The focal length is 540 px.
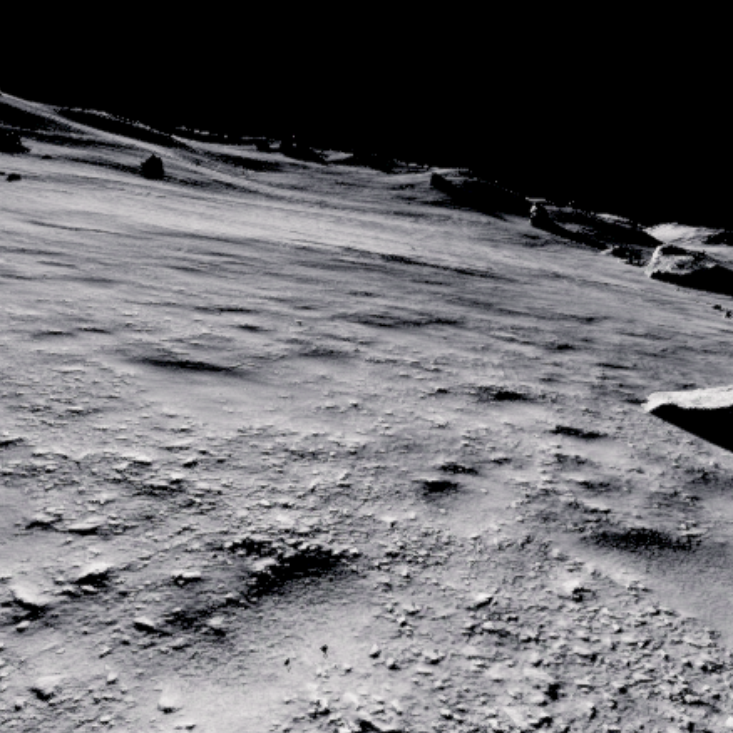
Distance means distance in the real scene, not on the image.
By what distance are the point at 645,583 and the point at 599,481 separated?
1332mm

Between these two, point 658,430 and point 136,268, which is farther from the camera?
point 136,268

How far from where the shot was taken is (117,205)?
2013cm

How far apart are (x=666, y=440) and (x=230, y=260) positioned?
9991 millimetres

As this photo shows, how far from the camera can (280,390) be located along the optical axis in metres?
4.95

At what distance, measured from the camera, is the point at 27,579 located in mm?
2241

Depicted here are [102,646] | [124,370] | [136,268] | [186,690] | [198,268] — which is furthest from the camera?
[198,268]

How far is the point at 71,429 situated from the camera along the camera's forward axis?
11.7ft

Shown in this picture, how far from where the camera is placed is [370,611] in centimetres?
238

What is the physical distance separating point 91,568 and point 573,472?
346cm

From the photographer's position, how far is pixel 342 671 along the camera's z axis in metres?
2.05

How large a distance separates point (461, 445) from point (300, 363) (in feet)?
7.23

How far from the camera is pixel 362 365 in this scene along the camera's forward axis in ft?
20.5

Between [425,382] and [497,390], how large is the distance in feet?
2.94

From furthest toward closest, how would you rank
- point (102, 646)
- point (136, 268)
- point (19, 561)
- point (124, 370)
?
point (136, 268) → point (124, 370) → point (19, 561) → point (102, 646)

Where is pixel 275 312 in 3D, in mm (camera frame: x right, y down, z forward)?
(-1372, -831, 8235)

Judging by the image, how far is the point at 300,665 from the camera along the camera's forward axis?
2.05 meters

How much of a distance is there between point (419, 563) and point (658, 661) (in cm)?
117

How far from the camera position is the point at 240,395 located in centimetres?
466

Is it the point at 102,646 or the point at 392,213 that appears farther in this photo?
the point at 392,213

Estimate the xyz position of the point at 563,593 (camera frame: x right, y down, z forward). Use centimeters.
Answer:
(103, 118, 274)

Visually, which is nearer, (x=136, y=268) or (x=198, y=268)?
(x=136, y=268)

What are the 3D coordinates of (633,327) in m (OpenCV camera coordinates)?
(6.85, -1.01, 13.43)
